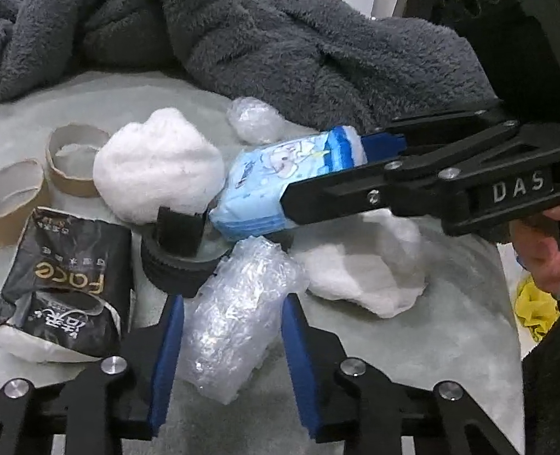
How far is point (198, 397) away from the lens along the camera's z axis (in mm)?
115

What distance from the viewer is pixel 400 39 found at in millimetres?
243

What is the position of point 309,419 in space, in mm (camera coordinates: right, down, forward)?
(9, 46, 72)

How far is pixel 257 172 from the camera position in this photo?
0.519 feet

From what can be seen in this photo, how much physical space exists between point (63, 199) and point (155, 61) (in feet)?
0.769

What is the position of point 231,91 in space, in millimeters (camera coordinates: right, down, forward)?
(-45, -133, 309)

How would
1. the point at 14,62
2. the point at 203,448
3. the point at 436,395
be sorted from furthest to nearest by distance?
1. the point at 14,62
2. the point at 203,448
3. the point at 436,395

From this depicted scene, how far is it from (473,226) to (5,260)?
0.644 feet

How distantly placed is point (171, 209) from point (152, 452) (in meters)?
0.105

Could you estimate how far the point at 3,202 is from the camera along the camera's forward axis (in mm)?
148

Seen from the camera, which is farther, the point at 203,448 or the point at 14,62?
the point at 14,62

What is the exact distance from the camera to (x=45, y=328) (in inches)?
3.80

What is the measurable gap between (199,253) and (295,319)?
0.215ft

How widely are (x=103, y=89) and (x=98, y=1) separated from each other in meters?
0.099

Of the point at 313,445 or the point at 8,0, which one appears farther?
the point at 8,0

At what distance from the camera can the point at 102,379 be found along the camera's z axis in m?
0.065

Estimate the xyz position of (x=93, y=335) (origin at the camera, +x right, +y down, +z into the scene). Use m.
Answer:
(-0.067, 0.041, 0.105)

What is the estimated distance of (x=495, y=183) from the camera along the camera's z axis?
84 millimetres

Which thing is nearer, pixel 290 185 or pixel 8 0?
pixel 290 185

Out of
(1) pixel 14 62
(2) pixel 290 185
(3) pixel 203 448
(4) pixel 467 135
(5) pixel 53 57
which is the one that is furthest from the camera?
(5) pixel 53 57

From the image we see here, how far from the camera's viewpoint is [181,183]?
0.491 ft

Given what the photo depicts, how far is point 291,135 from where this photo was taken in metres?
0.287

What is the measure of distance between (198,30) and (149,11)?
0.174 ft
